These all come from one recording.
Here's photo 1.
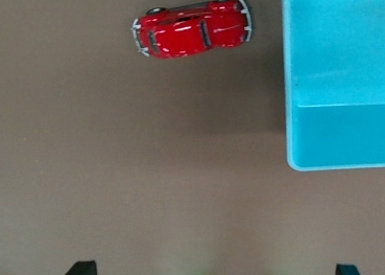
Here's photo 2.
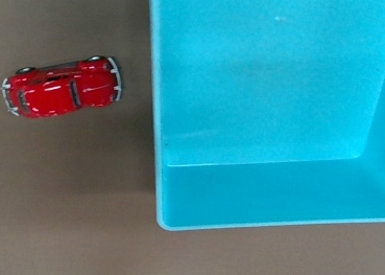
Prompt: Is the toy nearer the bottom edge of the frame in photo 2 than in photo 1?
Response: Yes

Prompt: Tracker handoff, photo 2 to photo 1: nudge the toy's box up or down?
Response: Up

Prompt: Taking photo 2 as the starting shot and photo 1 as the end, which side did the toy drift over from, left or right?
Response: Left

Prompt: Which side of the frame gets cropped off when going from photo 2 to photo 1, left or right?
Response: Right

